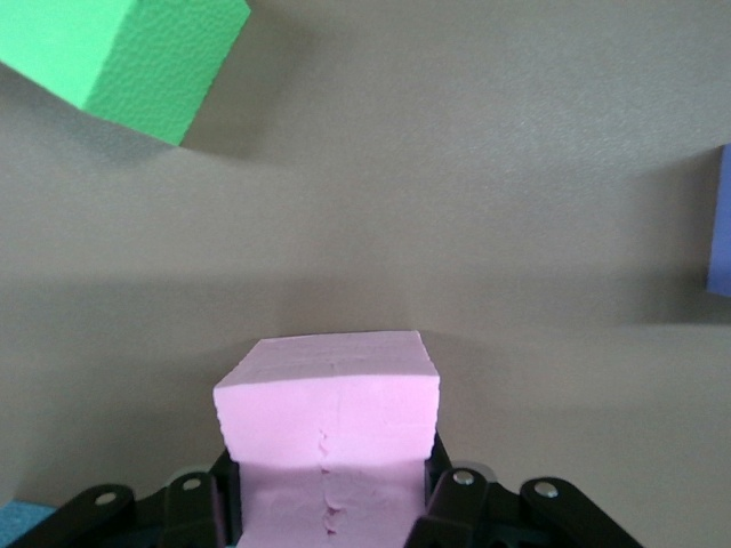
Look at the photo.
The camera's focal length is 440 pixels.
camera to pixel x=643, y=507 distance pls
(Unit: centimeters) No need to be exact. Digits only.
20

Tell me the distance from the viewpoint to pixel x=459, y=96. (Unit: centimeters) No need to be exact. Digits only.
17

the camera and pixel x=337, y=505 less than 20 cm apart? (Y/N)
Y

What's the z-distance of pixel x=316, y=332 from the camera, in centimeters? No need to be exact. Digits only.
19

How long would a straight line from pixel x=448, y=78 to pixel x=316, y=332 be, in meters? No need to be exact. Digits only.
0.11

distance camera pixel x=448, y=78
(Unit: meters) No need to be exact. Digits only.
0.17

